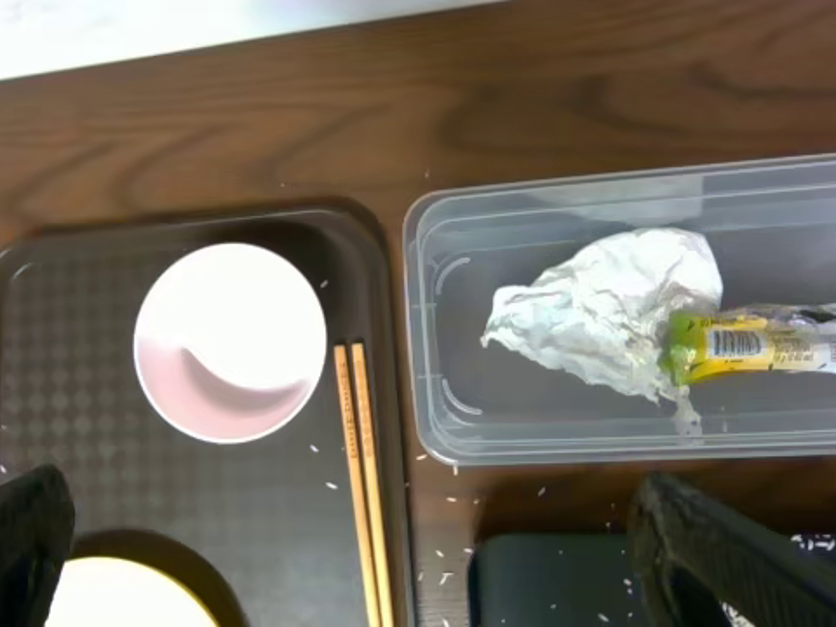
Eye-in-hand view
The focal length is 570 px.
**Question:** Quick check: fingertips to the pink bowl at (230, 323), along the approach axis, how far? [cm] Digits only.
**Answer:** 26.8

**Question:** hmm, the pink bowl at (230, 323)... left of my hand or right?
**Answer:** left

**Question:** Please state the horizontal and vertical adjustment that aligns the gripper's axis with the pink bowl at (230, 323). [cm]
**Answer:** 7.7 left, then 9.3 down

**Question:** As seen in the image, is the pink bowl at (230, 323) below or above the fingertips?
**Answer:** above

